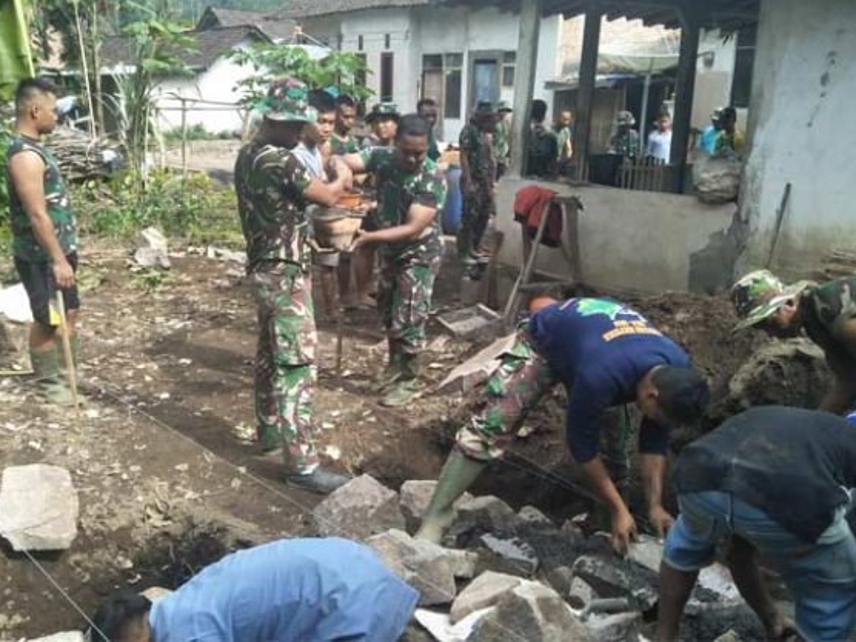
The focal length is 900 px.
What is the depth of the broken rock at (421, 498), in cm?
431.2
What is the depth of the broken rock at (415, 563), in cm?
336.9
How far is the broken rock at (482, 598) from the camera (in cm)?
327.1
